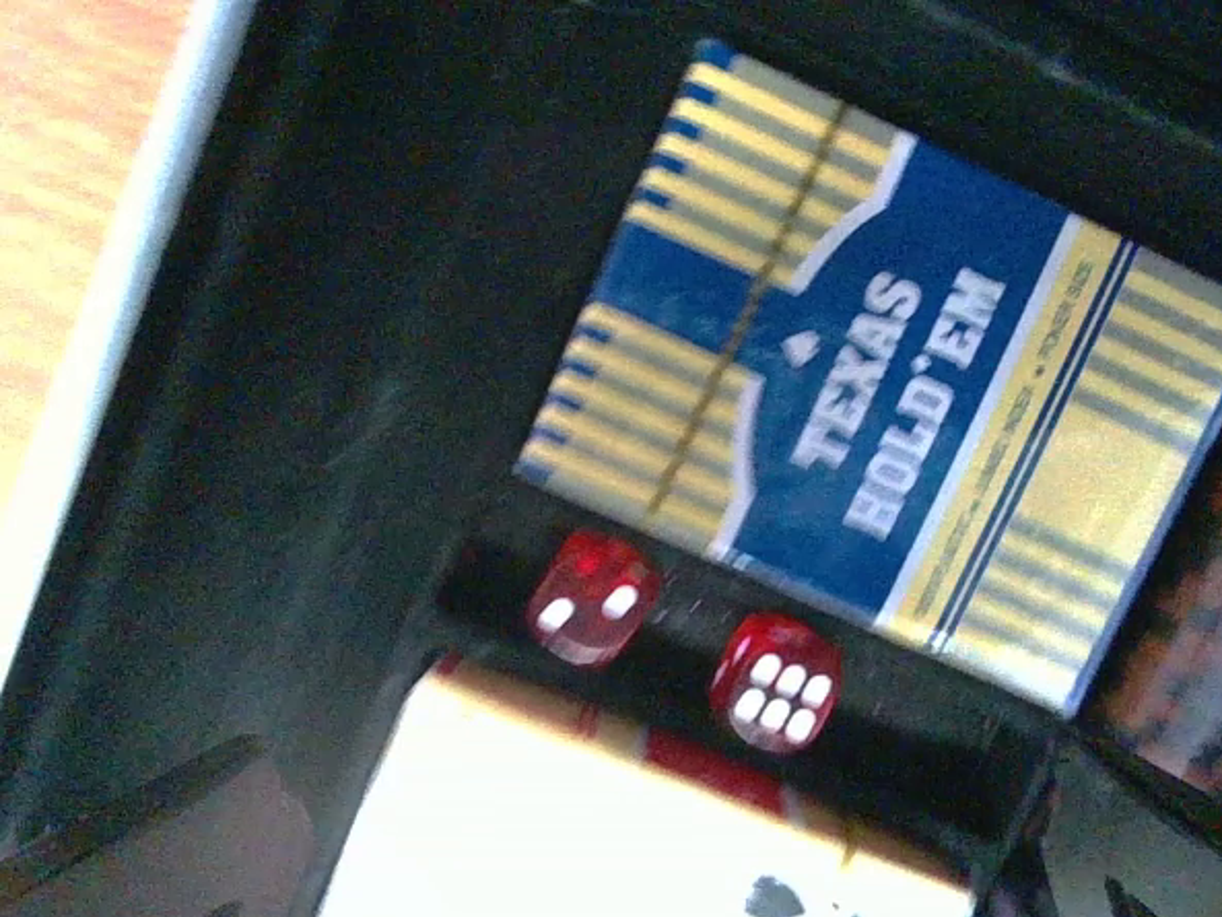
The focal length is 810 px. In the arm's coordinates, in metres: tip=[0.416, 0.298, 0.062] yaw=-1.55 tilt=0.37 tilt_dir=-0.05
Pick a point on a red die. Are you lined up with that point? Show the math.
Red die: at (775, 685)
Spot straight below the gripper: (664, 686)
Gap right in the picture ≈ 0.017 m
Gap up in the picture ≈ 0.002 m
Picture right, in the arm's axes = (cos(yaw), sin(yaw)) = (cos(-1.55), sin(-1.55)) = (0.021, -1.000)
Picture up, in the arm's axes = (-sin(yaw), cos(yaw)) = (1.000, 0.021)
Move = gap right × picture right + gap up × picture up = 0.017 × (0.021, -1.000) + 0.002 × (1.000, 0.021) = (0.002, -0.017) m
Goal = tip + move = (0.416, 0.298) + (0.002, -0.017) = (0.418, 0.281) m
Length of the move = √(0.002² + (-0.017)²) = 0.017 m
Lined up (within 0.02 m)? 0.017 < 0.02, so yes
